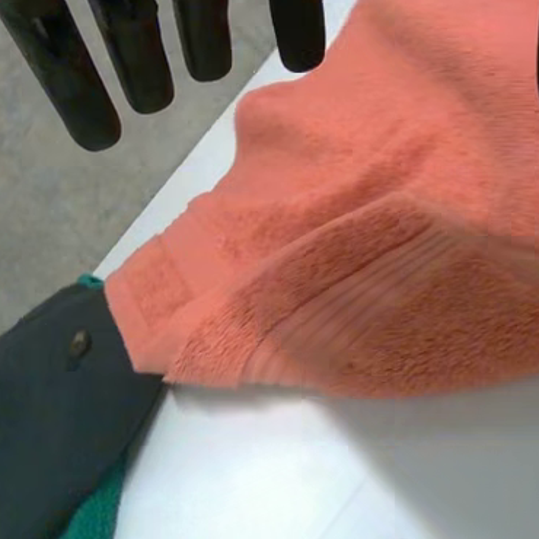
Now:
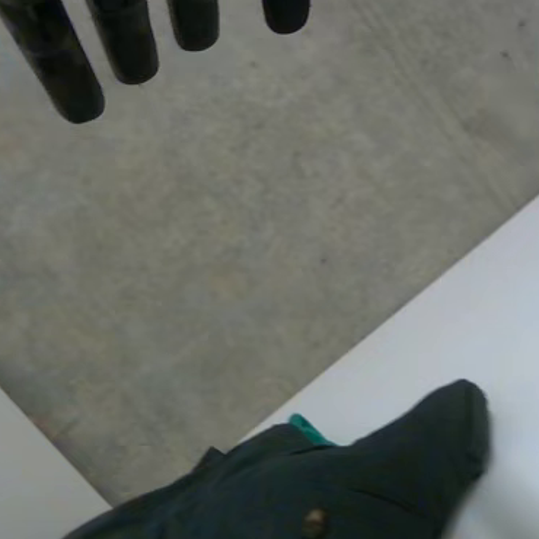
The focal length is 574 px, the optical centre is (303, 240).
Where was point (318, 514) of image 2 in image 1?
[81, 336]
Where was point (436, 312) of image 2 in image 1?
[208, 157]
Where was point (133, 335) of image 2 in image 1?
out of view
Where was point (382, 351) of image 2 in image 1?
[166, 204]
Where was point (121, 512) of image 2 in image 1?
out of view
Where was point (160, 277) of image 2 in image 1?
out of view
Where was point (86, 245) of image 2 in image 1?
out of view
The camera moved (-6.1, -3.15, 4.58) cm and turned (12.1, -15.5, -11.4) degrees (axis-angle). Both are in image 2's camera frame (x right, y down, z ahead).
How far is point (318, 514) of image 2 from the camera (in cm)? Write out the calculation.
Match in image 1: (81, 336)
Lens distortion: small
Without the rotation = (81, 336) rotated by (-12.1, 15.5, 11.4) degrees = (213, 425)
Disparity in x = 213 - 318 = -105 px
Pixels from centre = 213 - 303 = -90 px
Depth = (focal length * move right - pixels from centre * move ahead) / disparity = (574 * (-6.1) - (-90) * 4.58) / (-105) = (-3501.4 - (-412.2)) / (-105) = -3089.2 / (-105) = 29.4 cm
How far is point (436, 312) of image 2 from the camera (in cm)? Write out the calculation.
Match in image 1: (208, 157)
Lens distortion: small
Without the rotation = (208, 157) rotated by (-12.1, 15.5, 11.4) degrees = (370, 277)
Disparity in x = 370 - 436 = -66 px
Pixels from centre = 370 - 303 = 67 px
Depth = (focal length * move right - pixels from centre * move ahead) / disparity = (574 * (-6.1) - 67 * 4.58) / (-66) = (-3501.4 - 306.86) / (-66) = -3808.26 / (-66) = 57.7 cm
